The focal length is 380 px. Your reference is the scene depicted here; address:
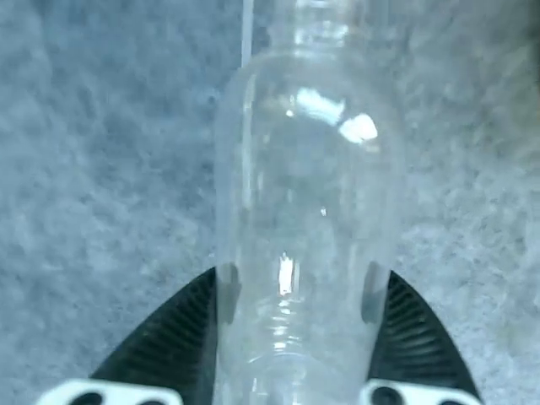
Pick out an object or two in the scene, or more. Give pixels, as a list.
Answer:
- bottle (304,169)

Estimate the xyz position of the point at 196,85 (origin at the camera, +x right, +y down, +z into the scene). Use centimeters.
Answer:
(-2.9, -4.1, 13.3)

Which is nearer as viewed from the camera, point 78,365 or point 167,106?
point 167,106

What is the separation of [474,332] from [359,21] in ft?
0.450

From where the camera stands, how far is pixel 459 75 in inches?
5.32

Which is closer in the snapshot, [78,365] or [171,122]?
[171,122]

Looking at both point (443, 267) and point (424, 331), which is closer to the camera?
point (424, 331)

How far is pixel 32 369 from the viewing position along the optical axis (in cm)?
15.8

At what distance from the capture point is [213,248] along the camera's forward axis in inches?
5.91

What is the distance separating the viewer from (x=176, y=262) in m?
0.150

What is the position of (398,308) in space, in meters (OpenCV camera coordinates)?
(0.035, 0.031, 0.114)

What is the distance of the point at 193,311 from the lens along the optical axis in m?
0.110

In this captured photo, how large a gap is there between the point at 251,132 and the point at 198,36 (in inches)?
1.44

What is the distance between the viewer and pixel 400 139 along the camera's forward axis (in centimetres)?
14.2

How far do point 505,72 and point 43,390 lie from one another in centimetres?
22.2

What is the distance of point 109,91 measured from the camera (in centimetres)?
13.2

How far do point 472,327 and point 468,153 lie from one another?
0.078 metres

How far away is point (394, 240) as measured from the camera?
15.4 cm
